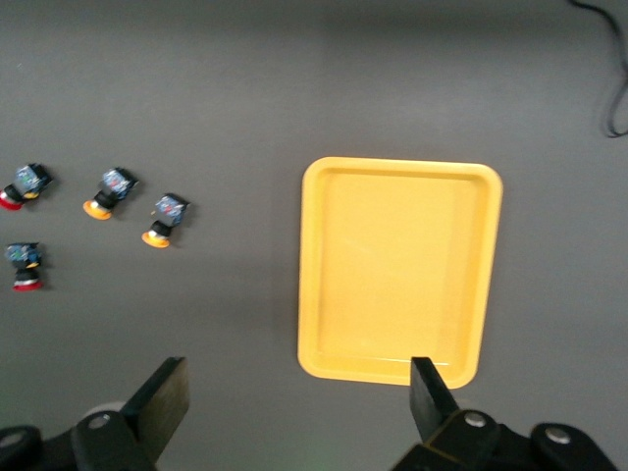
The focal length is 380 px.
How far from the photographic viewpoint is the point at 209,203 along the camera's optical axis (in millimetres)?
579

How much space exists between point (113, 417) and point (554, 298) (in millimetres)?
607

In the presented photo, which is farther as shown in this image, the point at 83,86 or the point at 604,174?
the point at 83,86

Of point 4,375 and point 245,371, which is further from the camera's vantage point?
point 4,375

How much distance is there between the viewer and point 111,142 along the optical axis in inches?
22.62

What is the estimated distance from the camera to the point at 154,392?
122mm

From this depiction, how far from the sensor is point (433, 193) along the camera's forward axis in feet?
1.767

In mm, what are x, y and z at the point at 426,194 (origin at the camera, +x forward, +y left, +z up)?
(540, -156, 60)

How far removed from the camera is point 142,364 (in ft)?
2.134

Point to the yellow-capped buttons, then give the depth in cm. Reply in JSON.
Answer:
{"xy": [109, 190], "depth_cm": 55.8}

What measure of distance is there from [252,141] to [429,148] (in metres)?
0.252

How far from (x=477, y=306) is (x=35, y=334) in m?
0.738

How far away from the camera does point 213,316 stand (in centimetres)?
61.7

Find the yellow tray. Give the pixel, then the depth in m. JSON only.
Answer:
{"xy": [400, 269], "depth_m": 0.567}

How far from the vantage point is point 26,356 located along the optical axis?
672 mm

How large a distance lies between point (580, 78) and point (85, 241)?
0.763m

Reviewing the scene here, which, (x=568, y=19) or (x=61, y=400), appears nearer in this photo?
(x=568, y=19)

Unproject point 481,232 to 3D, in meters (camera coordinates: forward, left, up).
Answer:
(0.530, -0.231, 0.007)

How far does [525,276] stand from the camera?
552 millimetres
